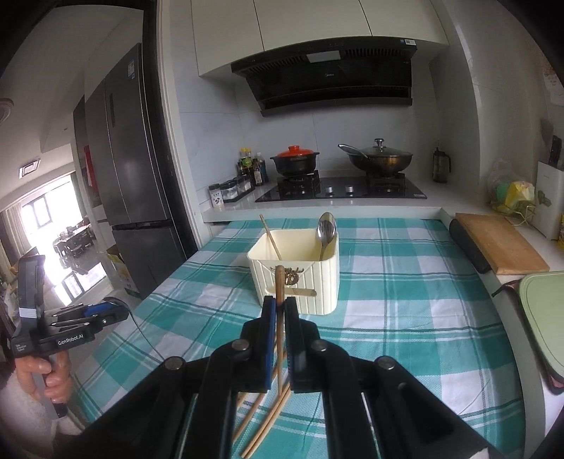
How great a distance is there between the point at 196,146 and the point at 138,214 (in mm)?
572

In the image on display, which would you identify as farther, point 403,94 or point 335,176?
point 335,176

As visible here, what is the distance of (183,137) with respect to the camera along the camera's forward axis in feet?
2.72

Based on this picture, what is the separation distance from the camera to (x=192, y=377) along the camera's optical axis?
6.3cm

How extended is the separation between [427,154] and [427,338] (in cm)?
117.1

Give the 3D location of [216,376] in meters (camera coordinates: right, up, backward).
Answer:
(-0.020, -0.044, -0.061)

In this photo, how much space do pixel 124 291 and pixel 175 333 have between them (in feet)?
7.60

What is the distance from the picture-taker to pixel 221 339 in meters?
0.38

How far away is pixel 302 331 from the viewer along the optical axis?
91 millimetres

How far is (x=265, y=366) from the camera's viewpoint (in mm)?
71

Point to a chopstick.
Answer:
(279, 286)

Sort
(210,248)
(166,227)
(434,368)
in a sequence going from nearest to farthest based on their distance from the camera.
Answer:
(434,368), (210,248), (166,227)

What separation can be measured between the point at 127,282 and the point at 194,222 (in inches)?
56.02

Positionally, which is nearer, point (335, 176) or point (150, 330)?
point (150, 330)

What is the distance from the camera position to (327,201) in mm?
832

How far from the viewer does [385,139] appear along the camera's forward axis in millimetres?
1055

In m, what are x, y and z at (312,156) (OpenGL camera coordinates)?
(0.167, 0.430, -0.993)

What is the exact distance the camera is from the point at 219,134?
108.6 cm
